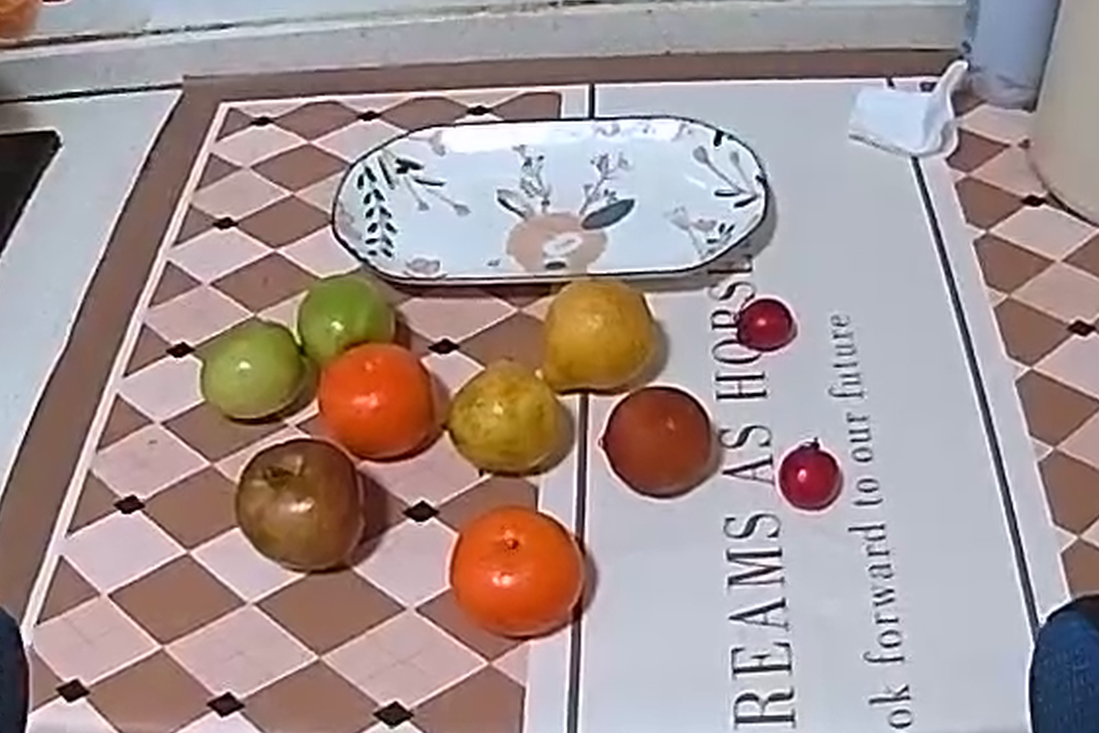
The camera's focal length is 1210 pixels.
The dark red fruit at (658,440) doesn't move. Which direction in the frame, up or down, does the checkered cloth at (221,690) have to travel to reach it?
up
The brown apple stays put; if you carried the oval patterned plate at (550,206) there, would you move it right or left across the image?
left
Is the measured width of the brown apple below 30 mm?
no
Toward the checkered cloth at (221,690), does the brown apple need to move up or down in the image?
down
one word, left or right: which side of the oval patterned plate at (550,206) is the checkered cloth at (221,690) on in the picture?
left
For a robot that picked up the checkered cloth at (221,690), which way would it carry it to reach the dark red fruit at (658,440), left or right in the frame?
right
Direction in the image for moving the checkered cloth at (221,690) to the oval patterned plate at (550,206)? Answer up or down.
up
